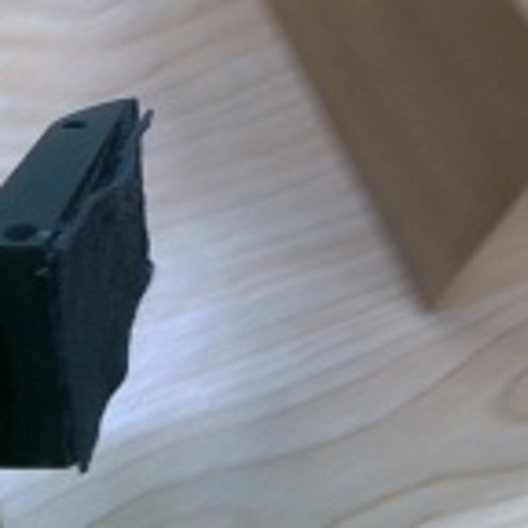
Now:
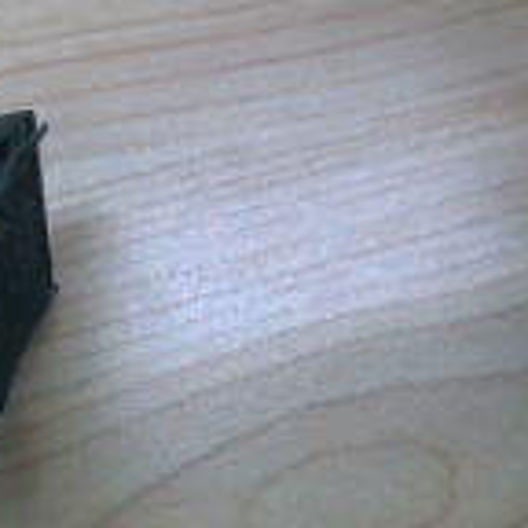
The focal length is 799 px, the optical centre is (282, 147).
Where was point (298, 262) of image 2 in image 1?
[143, 387]
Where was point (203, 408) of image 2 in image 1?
[78, 501]
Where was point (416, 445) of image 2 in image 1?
[228, 510]
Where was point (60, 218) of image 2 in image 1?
out of view
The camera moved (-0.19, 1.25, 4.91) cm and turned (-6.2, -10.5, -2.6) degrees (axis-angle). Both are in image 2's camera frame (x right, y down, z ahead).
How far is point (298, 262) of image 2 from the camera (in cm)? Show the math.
Same point in image 1: (143, 387)
Lens distortion: small
Without the rotation = (143, 387) rotated by (6.2, 10.5, 2.6) degrees = (284, 289)
Parallax in y = 289 - 262 = 27 px
Pixels from centre = 289 - 147 = 142 px
Depth = (focal length · move down - pixels from centre · move ahead) / parallax = (799 · 1.25 - 142 · 4.91) / 27 = (998.75 - 697.22) / 27 = 301.53 / 27 = 11.2 cm
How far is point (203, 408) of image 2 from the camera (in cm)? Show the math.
Same point in image 1: (78, 501)
Lens distortion: small
Without the rotation = (78, 501) rotated by (6.2, 10.5, 2.6) degrees = (221, 387)
Parallax in y = 387 - 408 = -21 px
Pixels from centre = 387 - 147 = 240 px
Depth = (focal length · move down - pixels from centre · move ahead) / parallax = (799 · 1.25 - 240 · 4.91) / (-21) = (998.75 - 1178.4) / (-21) = -179.65 / (-21) = 8.6 cm
